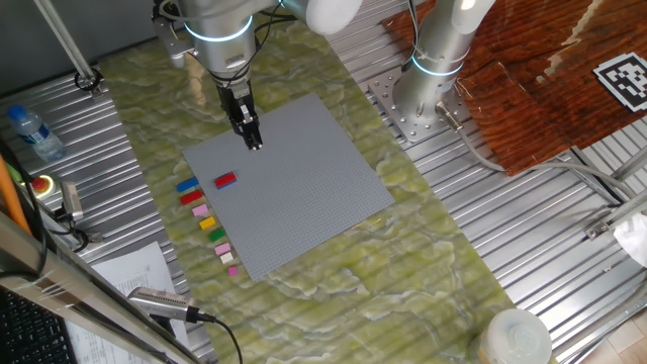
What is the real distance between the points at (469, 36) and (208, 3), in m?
0.60
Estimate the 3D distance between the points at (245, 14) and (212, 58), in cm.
8.7
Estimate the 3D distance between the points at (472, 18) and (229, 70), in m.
0.51
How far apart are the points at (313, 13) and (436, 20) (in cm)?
44.5
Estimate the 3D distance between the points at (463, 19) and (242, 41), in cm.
47.1
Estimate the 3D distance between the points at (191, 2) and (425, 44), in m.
0.58
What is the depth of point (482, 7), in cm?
92.0
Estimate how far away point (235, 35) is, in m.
0.69
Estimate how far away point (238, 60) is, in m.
0.73
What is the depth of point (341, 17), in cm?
64.7
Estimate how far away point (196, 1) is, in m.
0.62
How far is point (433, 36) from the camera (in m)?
1.00
